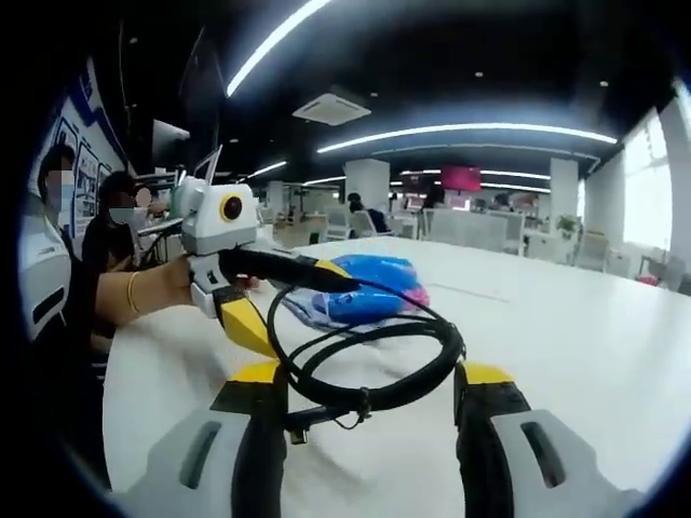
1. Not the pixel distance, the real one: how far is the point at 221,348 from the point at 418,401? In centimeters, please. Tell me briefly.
That's roughly 20.9 centimeters.
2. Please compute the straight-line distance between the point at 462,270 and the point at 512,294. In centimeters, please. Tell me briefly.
That's roughly 15.5 centimeters.
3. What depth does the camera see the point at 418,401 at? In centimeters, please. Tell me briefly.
Its depth is about 15.8 centimeters.
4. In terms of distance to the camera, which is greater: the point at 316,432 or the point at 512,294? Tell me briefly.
The point at 512,294 is more distant.
